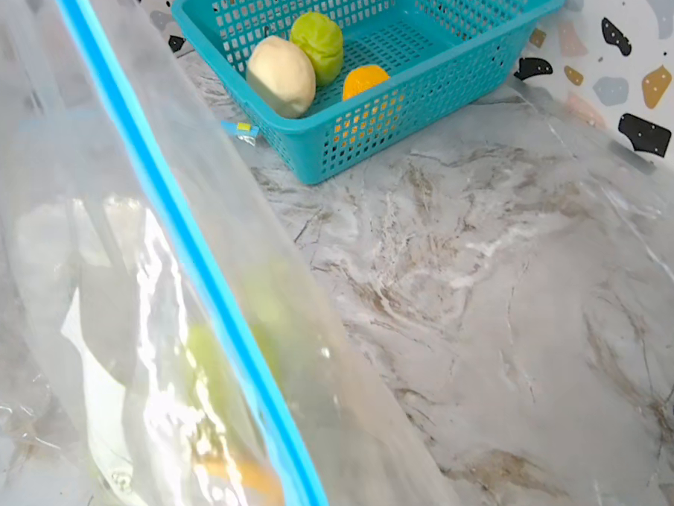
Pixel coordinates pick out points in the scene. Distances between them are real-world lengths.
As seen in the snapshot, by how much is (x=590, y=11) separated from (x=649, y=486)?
43.6 cm

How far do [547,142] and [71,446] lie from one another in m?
0.529

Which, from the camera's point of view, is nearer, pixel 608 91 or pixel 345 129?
pixel 345 129

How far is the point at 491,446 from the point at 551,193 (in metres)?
0.257

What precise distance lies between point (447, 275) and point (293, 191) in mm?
179

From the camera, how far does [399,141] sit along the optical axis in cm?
56.0

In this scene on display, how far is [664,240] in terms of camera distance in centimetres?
47.2

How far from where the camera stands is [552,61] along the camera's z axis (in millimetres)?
601

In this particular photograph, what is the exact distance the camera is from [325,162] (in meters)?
0.499

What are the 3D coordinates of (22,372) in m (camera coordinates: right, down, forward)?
(-0.264, 0.094, 0.412)

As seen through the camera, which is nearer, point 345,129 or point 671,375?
point 671,375

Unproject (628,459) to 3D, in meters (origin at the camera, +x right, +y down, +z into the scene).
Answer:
(0.211, 0.140, 0.358)

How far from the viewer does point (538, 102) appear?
0.607 m

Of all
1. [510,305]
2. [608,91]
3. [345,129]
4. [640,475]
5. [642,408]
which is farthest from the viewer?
[608,91]

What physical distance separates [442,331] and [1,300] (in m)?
0.400

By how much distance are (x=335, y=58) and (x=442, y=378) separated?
36.5 centimetres

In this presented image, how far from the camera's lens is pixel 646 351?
1.333 feet

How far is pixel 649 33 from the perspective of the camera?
19.87 inches

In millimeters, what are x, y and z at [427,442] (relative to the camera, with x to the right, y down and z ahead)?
(67, 132, 368)

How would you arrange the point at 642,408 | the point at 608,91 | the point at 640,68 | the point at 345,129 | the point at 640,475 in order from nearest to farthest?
1. the point at 640,475
2. the point at 642,408
3. the point at 345,129
4. the point at 640,68
5. the point at 608,91

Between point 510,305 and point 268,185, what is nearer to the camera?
point 510,305

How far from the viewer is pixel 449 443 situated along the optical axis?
14.46 inches

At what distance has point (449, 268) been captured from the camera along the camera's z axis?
0.459 metres
